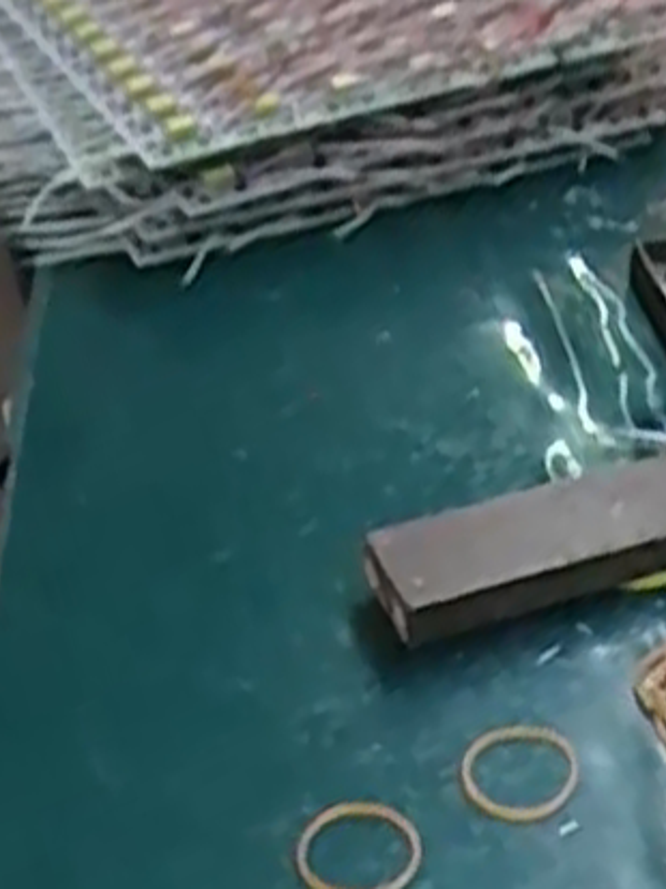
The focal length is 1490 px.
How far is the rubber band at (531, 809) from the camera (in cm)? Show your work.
Endpoints: (458, 774), (580, 774)
Physical size ≈ 3.1 cm
Size in pixels = 580 − 458 = 122 px
Depth = focal length × physical size ÷ size in pixels = 1490 × 3.1 ÷ 122 = 37.9 cm
